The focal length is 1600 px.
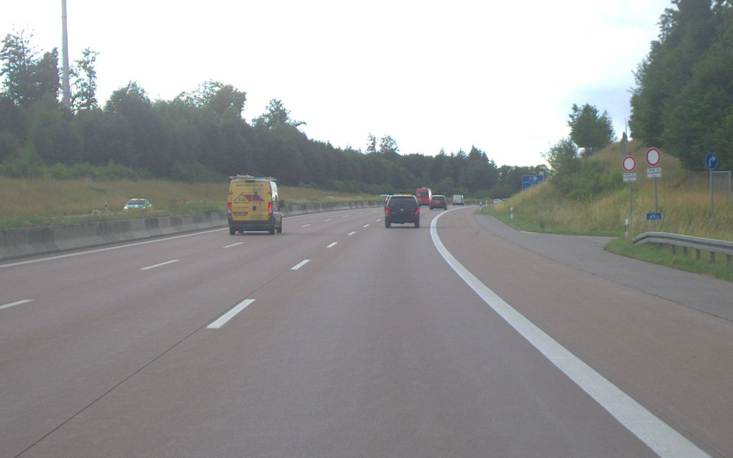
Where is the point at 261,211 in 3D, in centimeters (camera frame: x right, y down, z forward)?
(-460, -78, 7025)

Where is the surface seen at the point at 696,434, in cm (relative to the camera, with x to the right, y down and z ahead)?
(222, 138, 1078)

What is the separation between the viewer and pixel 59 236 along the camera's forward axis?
48854mm

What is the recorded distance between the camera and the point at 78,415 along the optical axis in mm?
11656

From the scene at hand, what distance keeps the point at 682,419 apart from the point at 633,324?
29.2ft

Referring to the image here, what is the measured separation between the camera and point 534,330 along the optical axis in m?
19.4

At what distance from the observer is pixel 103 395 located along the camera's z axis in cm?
1286

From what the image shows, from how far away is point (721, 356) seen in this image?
54.0ft

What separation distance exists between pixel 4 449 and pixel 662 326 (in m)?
12.2

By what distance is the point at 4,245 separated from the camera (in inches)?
1667

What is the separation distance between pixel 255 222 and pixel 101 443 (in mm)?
60071

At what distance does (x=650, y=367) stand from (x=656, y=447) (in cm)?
508

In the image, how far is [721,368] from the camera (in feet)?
49.7

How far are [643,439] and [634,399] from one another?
217cm

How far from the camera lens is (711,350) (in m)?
17.1

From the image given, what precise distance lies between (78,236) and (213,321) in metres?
31.4

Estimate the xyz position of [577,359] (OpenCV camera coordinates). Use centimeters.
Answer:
(210, 130, 1594)

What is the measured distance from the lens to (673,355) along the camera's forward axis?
54.2ft
